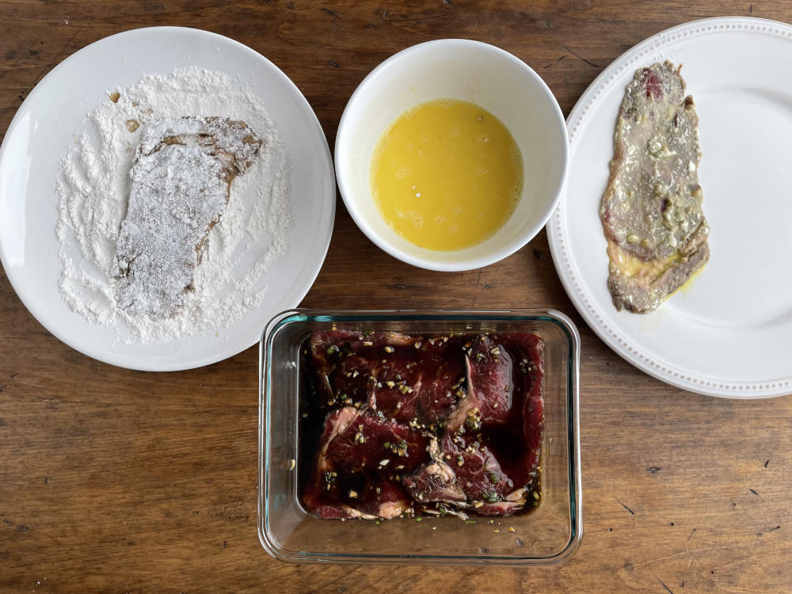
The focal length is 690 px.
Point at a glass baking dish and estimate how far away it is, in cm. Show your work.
Pixel: (410, 533)
Edge pixels: (260, 447), (579, 459)
Span in pixels = √((579 − 260)² + (459 − 447)²) = 319 px
Physical span ≈ 21.1 cm
Distance from the camera = focal length × physical span / span in pixels = 690 × 21.1 / 319 = 45.6 cm
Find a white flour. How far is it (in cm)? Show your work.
Pixel: (109, 202)
Edge pixels: (138, 340), (204, 71)
Span in pixels = √((204 − 138)² + (340 − 71)²) = 277 px
Physical span ≈ 19.6 cm
Distance from the camera = focal length × physical span / span in pixels = 690 × 19.6 / 277 = 48.8 cm
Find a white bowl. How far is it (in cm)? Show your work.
Pixel: (468, 85)
Edge pixels: (338, 129), (566, 150)
Span in pixels = √((566 − 338)² + (150 − 129)²) = 229 px
Physical span ≈ 15.2 cm
Distance from the camera = focal length × physical span / span in pixels = 690 × 15.2 / 229 = 45.8 cm
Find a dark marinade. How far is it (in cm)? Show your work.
Pixel: (421, 424)
Edge pixels: (300, 429), (542, 420)
Span in pixels = √((542 − 300)² + (429 − 420)²) = 242 px
Physical span ≈ 16.1 cm
Distance from the camera = focal length × physical span / span in pixels = 690 × 16.1 / 242 = 45.9 cm
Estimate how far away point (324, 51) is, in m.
0.503
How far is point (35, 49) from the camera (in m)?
0.505
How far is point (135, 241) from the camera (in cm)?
48.6
